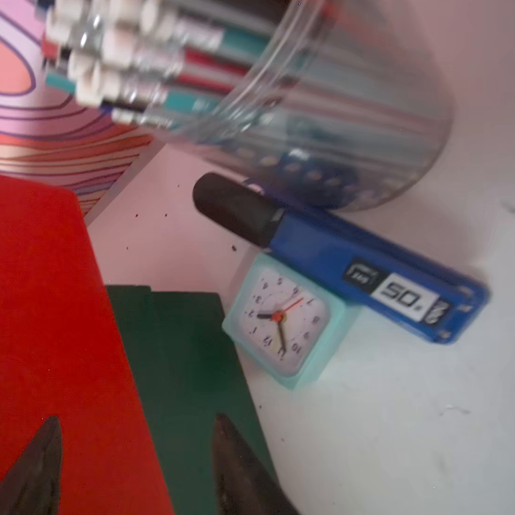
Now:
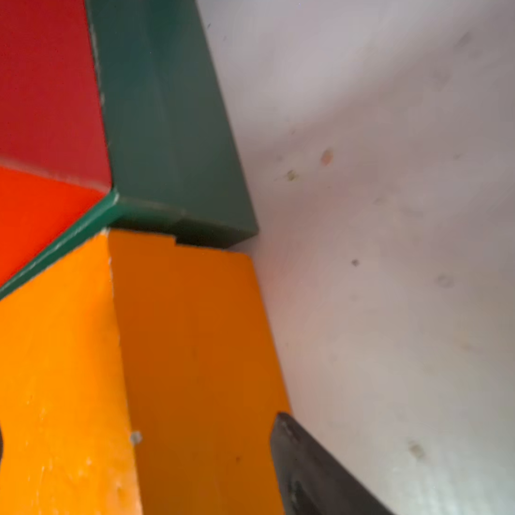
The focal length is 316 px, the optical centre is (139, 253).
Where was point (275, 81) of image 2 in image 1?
out of view
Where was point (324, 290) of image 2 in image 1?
out of view
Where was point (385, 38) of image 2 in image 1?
out of view
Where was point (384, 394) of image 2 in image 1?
out of view
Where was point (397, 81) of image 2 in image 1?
out of view
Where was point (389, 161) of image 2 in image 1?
out of view
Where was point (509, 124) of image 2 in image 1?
out of view
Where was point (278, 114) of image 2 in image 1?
out of view
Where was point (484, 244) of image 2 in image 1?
out of view
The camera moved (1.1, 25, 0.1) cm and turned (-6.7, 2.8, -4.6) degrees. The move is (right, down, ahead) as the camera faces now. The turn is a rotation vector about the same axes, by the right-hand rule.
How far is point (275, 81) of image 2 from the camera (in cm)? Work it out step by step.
Same point in image 1: out of view, so can't triangulate
Estimated depth ≈ 20.1 cm
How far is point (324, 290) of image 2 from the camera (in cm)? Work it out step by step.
Same point in image 1: out of view, so can't triangulate
Estimated depth ≈ 17.1 cm
